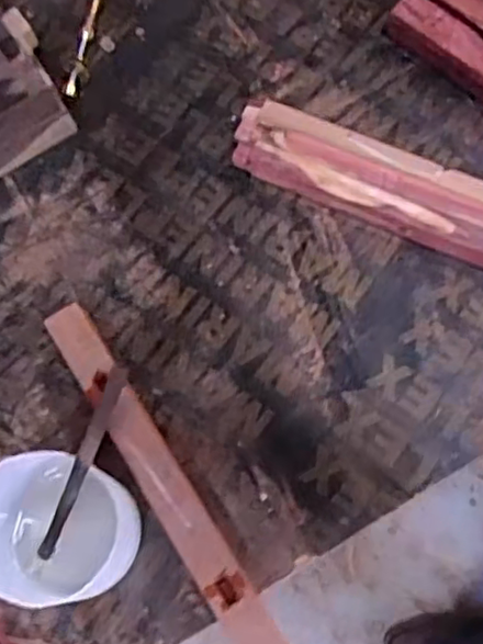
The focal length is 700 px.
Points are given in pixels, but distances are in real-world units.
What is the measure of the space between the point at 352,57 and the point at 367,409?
12.82 inches

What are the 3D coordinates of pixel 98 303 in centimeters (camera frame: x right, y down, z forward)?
(-11.8, -1.4, 59.7)

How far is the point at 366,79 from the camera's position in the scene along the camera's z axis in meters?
0.645

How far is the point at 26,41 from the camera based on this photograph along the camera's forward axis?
64.3cm

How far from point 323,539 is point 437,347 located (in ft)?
0.584

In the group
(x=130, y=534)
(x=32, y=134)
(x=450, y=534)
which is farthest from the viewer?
(x=450, y=534)

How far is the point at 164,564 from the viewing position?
521 millimetres

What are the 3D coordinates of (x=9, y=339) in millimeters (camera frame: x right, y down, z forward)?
(-188, 16, 591)

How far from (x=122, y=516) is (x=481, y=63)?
47.3 centimetres

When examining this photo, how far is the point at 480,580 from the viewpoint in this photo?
1.154 meters

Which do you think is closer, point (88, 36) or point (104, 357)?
point (104, 357)

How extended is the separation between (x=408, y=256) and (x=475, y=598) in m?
0.808

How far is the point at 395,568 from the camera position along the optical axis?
1.195 metres

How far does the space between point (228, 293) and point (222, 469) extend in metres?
0.147

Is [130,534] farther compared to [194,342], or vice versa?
[194,342]

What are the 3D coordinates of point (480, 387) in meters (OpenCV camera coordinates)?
(0.189, 0.052, 0.539)

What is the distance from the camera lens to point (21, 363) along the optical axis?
0.584 metres

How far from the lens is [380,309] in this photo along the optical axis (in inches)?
22.43

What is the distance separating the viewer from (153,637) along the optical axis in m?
0.502

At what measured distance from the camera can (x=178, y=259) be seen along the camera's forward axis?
60.4 centimetres

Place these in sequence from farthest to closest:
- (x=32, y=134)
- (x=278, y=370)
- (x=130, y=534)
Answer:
(x=32, y=134)
(x=278, y=370)
(x=130, y=534)

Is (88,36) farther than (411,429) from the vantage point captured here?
Yes

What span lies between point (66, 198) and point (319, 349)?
25.6 centimetres
